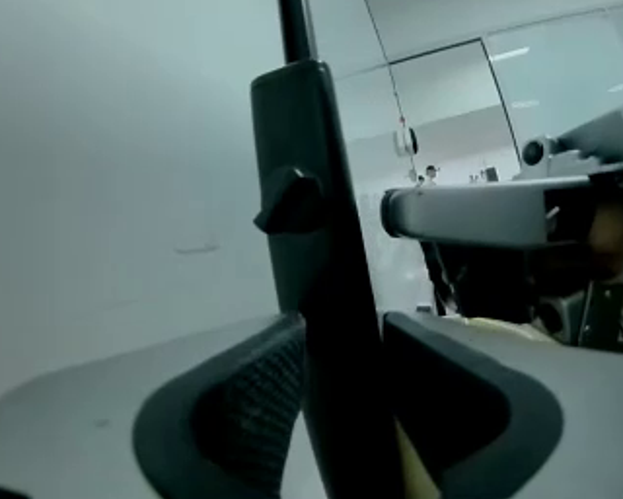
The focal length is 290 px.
Operator: Estimate depth: the stand post at (302, 184). Round it. Spell it out.
Robot: ten centimetres
Operator: Say the depth of pixel (108, 36). Round it. Spell it out.
Robot: thirty-seven centimetres
Operator: Compute the norm of the vector from pixel (522, 209) to pixel (333, 178). Round it. Spell it out.
Robot: nine centimetres
Operator: Is it pixel (495, 131) or pixel (522, 209) that's closer to the camera?
Robot: pixel (522, 209)
Operator: How far is the stand post at (302, 184) located from pixel (201, 114)? Round it. Spell it out.
Robot: sixty centimetres
Operator: What is the distance between the camera and pixel (511, 8)? Round it. Spell it out.
Robot: one hundred fifty-nine centimetres
Operator: Pixel (312, 131) or pixel (201, 114), which one's closer?
Robot: pixel (312, 131)
Operator: How far does pixel (108, 36) sit from pixel (312, 131)? Round it. Spell it out.
Robot: fifty-four centimetres
